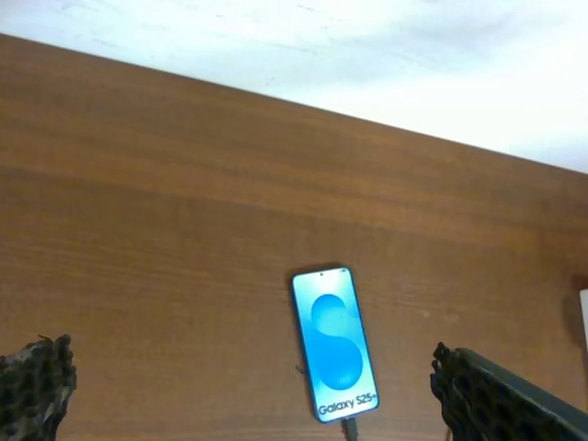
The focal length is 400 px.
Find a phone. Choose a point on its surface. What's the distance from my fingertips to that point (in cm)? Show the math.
Where the fingertips would meet: at (257, 367), depth ≈ 9.5 cm
Phone: at (344, 395), depth ≈ 43.2 cm
Ahead = object depth − fingertip depth = 43.2 − 9.5 = 33.7 cm
Right of the fingertips ≈ 9.0 cm
Down from the fingertips ≈ 15.1 cm
Total distance = √(ahead² + right² + down²) = √(33.7² + 9.0² + 15.1²) = 38.0 cm
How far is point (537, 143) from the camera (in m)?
0.574
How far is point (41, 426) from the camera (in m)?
0.085
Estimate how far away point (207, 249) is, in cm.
44.1
